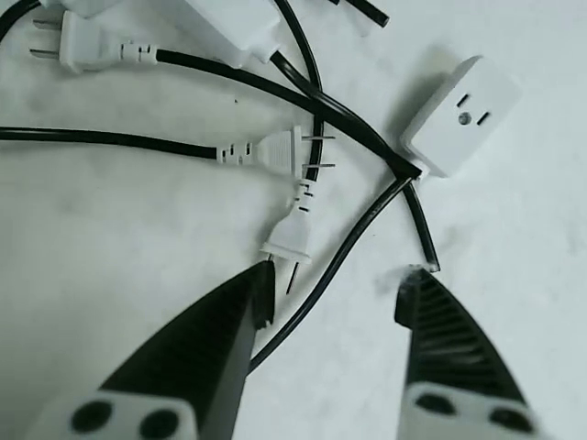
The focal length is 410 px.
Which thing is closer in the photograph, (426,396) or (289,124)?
(426,396)

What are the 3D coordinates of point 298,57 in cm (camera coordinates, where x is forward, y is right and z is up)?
(19.1, -0.1, 7.5)

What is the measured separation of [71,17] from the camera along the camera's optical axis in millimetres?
169

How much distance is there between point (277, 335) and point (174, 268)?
0.185ft

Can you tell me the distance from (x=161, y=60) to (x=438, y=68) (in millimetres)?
127

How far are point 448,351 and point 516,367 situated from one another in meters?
0.143

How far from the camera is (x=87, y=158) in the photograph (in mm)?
185

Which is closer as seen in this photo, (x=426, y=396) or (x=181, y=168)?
(x=426, y=396)

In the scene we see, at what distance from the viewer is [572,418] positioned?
0.212 metres

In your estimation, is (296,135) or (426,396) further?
(296,135)

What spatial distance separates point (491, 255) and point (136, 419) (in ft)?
0.592

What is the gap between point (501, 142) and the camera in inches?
7.94

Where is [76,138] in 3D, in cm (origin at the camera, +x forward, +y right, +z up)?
(17.9, -9.7, 3.5)

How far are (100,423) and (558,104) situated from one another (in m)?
0.227

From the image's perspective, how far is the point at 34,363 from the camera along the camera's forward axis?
0.187m

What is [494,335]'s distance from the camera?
0.205 metres

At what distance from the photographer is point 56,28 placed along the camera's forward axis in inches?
7.15

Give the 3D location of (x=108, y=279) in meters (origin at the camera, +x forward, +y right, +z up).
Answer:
(0.188, -0.087, -0.027)

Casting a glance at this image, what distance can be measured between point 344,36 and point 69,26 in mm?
118

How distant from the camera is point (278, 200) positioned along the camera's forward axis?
19.3 centimetres

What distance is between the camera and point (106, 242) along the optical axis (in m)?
0.187
